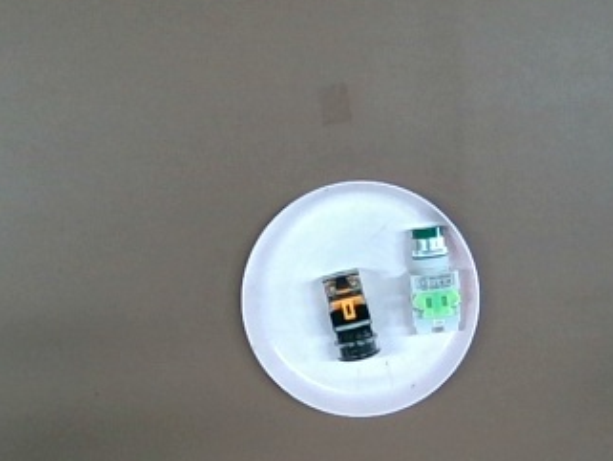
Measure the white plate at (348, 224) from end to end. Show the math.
True span ≈ 18.4 cm
Edges: (243, 299), (478, 299)
Span in pixels = 478 - 243 = 235 px
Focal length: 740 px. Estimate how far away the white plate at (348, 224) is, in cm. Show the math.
Depth = focal length × true span / span in pixels = 740 × 18.4 / 235 = 57.9 cm
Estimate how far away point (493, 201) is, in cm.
58.1
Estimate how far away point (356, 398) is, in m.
0.596
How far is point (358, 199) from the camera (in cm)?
57.8
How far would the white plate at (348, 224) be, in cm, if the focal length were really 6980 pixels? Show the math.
Depth = focal length × true span / span in pixels = 6980 × 18.4 / 235 = 546.5 cm
